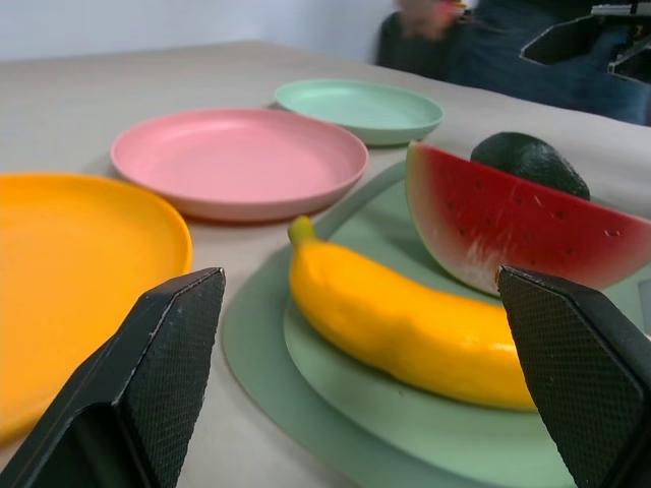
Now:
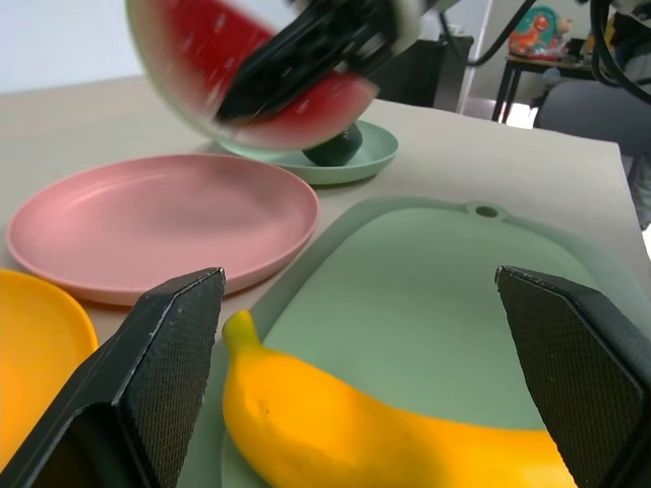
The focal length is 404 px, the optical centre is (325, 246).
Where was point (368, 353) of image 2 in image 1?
hidden
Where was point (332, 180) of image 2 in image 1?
[377, 138]
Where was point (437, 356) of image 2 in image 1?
[463, 293]
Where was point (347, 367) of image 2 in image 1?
hidden
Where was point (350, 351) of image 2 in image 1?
hidden
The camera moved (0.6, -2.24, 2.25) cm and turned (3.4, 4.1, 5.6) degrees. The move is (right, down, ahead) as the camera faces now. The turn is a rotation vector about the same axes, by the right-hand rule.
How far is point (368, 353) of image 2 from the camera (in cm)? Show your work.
Match in image 1: hidden, so can't triangulate
Depth ≈ 19.8 cm
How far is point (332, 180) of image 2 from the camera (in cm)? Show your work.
Match in image 1: (377, 138)
Lens distortion: small
Corrected for the turn = (377, 138) rotated by (-3.4, -4.1, -5.6) degrees = (338, 161)
Disparity in y = 161 − 180 = -19 px
Pixels from centre = 161 − 246 = -85 px
Depth = (focal length × move down − pixels from centre × move ahead) ÷ disparity = (404 × (-2.24) − (-85) × 2.25) ÷ (-19) = (-904.96 − (-191.25)) ÷ (-19) = -713.71 ÷ (-19) = 37.6 cm
